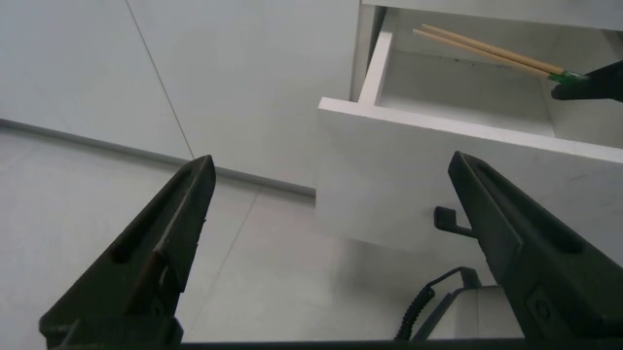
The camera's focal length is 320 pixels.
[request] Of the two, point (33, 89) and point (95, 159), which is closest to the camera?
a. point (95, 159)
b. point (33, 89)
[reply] b
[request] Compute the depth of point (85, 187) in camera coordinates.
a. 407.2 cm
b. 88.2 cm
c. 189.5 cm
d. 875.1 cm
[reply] b
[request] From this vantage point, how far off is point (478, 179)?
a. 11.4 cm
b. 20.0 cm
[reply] a
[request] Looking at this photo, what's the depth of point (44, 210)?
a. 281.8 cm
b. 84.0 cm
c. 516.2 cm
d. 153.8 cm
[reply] b
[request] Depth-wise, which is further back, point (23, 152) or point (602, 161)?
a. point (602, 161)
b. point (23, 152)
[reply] b
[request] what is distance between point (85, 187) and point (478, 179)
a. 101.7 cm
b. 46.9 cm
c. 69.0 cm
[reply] a
